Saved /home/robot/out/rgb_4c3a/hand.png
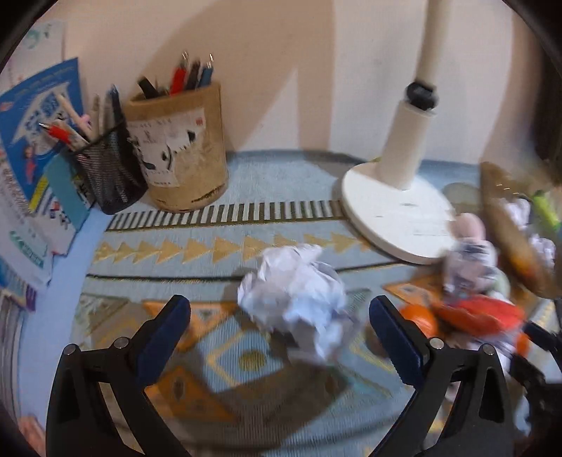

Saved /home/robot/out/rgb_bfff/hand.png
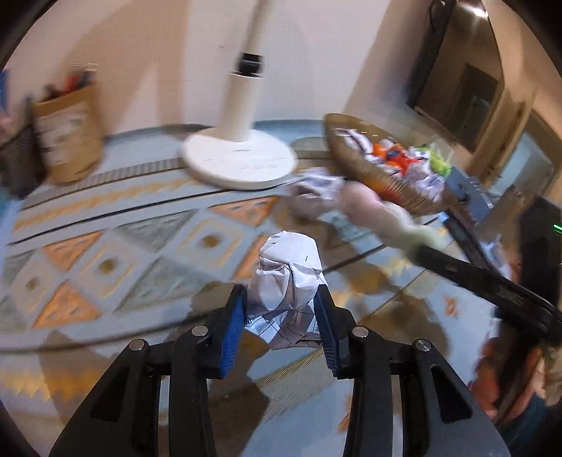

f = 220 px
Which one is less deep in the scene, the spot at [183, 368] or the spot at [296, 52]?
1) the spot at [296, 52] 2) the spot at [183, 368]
2
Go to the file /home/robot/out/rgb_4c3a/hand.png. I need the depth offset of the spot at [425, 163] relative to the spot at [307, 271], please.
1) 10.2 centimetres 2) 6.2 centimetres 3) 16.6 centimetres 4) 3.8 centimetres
3
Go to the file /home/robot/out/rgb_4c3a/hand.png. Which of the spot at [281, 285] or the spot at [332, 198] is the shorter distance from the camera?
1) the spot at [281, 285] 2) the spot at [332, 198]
1
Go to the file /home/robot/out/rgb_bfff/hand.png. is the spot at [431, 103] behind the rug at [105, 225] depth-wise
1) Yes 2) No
1
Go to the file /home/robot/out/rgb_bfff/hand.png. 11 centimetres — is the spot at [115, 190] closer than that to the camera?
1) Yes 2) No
2
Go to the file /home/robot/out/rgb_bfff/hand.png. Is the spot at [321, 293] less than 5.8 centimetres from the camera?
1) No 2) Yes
1
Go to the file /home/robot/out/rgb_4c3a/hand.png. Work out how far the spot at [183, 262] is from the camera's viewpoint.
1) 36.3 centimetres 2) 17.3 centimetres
2
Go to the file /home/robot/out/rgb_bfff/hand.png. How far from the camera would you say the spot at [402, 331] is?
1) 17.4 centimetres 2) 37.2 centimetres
1
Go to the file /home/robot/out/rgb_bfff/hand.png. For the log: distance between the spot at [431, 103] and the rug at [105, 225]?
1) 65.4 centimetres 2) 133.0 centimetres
1
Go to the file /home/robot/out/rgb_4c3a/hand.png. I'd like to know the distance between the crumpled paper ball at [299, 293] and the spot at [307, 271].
1.5 centimetres
